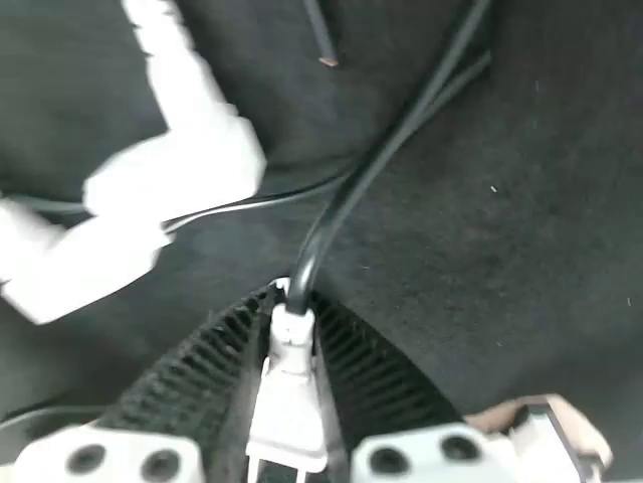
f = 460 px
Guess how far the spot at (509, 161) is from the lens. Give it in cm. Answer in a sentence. The estimated depth of the spot at (509, 161) from the camera is 16.8 centimeters.
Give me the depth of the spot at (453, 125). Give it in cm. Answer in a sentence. Seen from the camera, the spot at (453, 125) lies at a depth of 15.9 centimeters.
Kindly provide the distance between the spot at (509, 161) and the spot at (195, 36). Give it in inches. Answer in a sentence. The direct distance between the spot at (509, 161) and the spot at (195, 36) works out to 4.6 inches.
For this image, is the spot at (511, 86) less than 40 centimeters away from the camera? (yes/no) Yes
